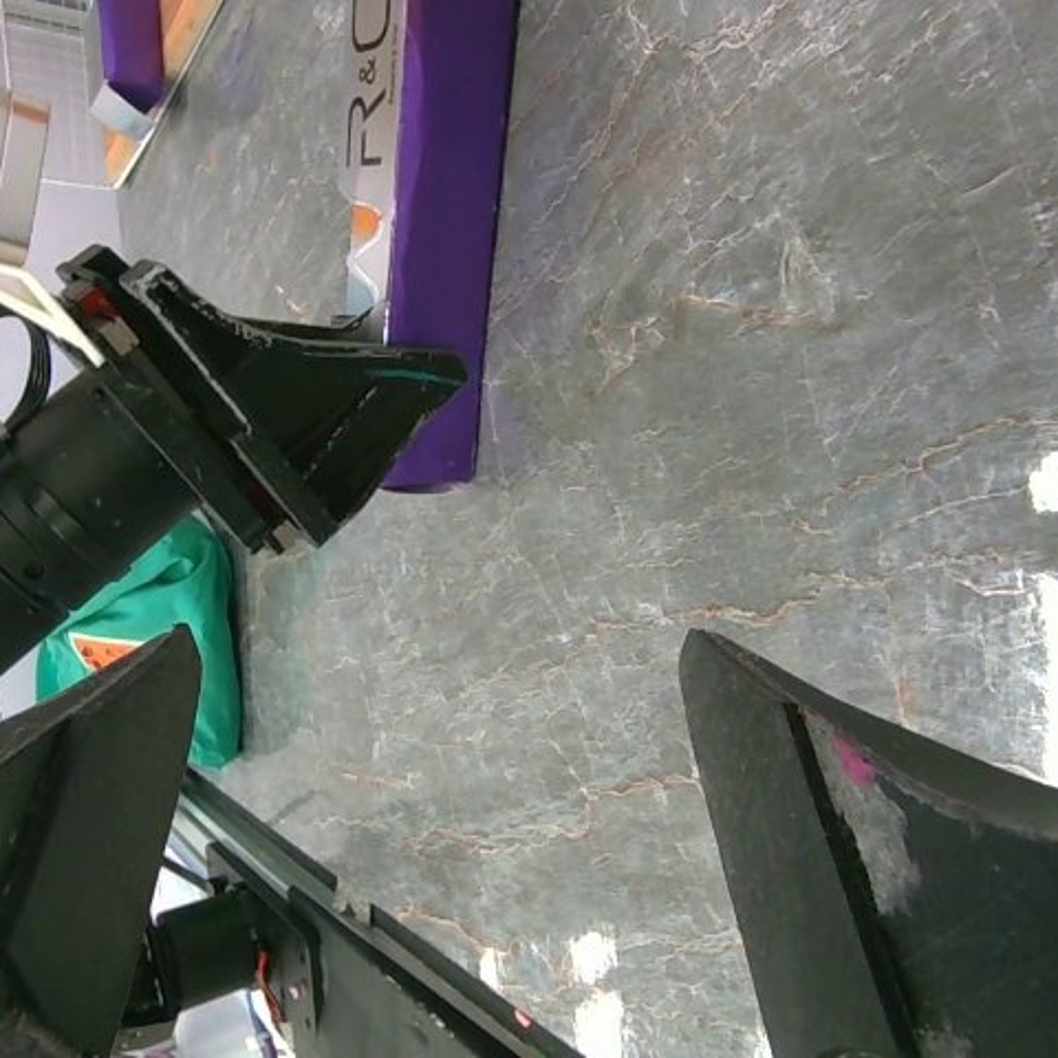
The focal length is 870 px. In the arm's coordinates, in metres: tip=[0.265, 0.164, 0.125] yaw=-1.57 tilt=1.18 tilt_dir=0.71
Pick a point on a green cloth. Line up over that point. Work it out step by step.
Green cloth: at (177, 583)
Spot straight below the gripper: (832, 591)
Gap right in the picture ~ -0.428 m
Gap up in the picture ~ -0.048 m
Picture right, in the arm's axes = (cos(yaw), sin(yaw)) = (cos(-1.57), sin(-1.57)) = (0.001, -1.000)
Picture up, in the arm's axes = (-sin(yaw), cos(yaw)) = (1.000, 0.001)
Move = gap right * picture right + gap up * picture up = -0.428 * (0.001, -1.000) + (-0.048) * (1.000, 0.001) = (-0.048, 0.428) m
Goal = tip + move = (0.265, 0.164) + (-0.048, 0.428) = (0.217, 0.592) m
Distance to move = sqrt((-0.048)**2 + 0.428**2) = 0.431 m
Lined up before moving (within 0.02 m)? 0.431 >= 0.02, so no
